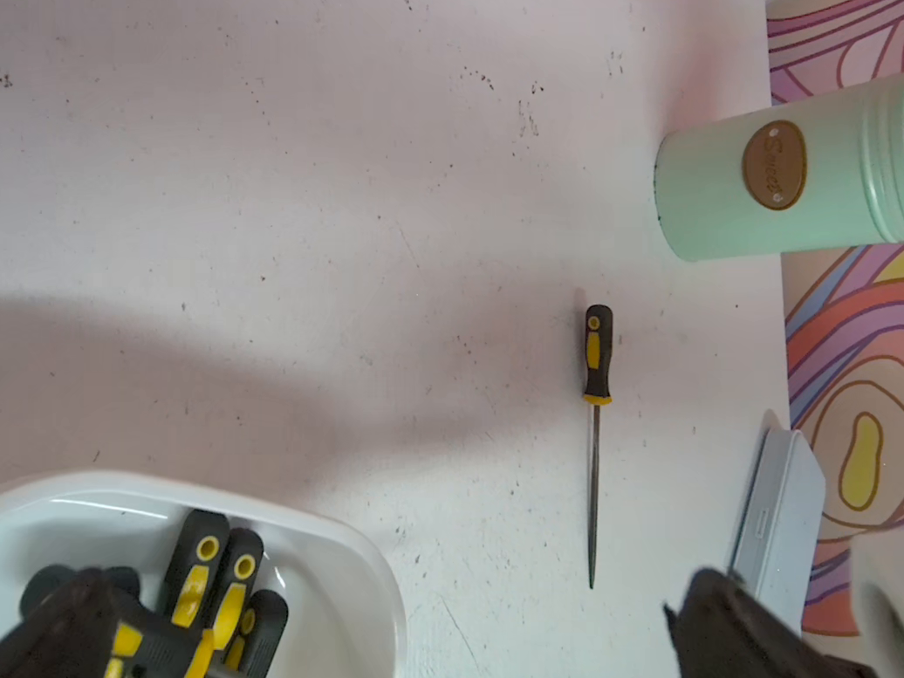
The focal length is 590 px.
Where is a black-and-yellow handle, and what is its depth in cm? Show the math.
Location: (597, 318)
Edges: (597, 405), (599, 304)
Size in pixels = √((599 - 597)² + (405 - 304)²) = 101 px
Real size ≈ 6.2 cm
Distance from the camera = focal length · real size / size in pixels = 590 · 6.2 / 101 = 36.2 cm
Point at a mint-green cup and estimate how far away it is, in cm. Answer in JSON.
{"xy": [789, 176], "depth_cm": 39.5}
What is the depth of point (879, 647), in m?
0.135
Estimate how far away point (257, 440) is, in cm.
24.9
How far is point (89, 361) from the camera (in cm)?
21.2
